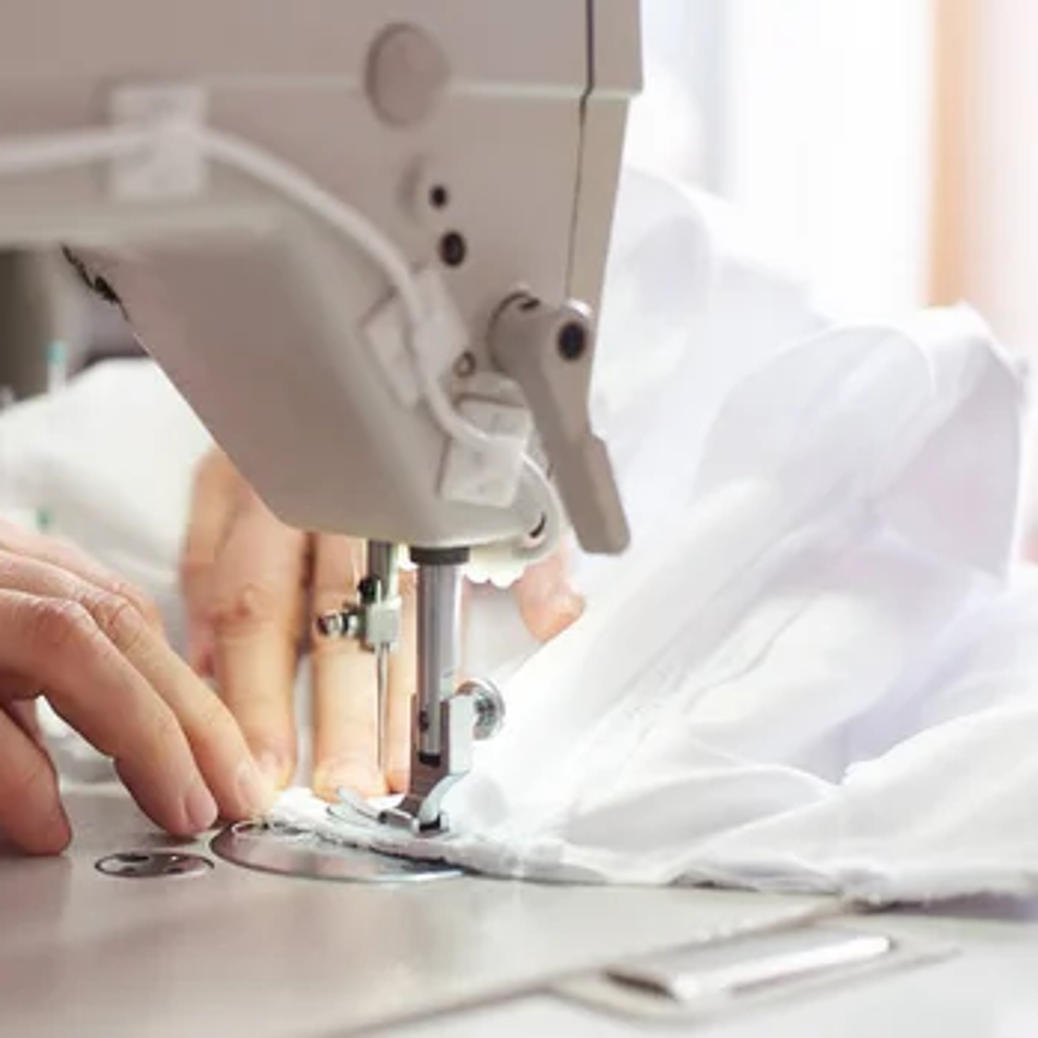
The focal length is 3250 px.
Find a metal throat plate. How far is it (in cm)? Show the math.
Position in the image: (319, 858)
Edge pixels: (212, 840), (462, 872)
Apparent size = √((462 - 212)² + (872 - 840)²) = 252 px
Physical size ≈ 5.3 cm
Distance = focal length · physical size / apparent size = 3250 · 5.3 / 252 = 68.4 cm
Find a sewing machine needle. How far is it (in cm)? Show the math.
Position in the image: (382, 697)
Edge pixels: (379, 771), (385, 646)
Apparent size = √((385 - 379)² + (771 - 646)²) = 125 px
Physical size ≈ 2.7 cm
Distance = focal length · physical size / apparent size = 3250 · 2.7 / 125 = 70.2 cm
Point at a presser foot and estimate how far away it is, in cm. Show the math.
Position in the image: (438, 771)
Edge pixels: (382, 825), (501, 694)
Apparent size = √((501 - 382)² + (825 - 694)²) = 177 px
Physical size ≈ 3.7 cm
Distance = focal length · physical size / apparent size = 3250 · 3.7 / 177 = 67.9 cm
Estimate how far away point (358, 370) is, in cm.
63.8
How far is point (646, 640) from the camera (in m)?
0.709
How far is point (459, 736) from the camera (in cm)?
68.0
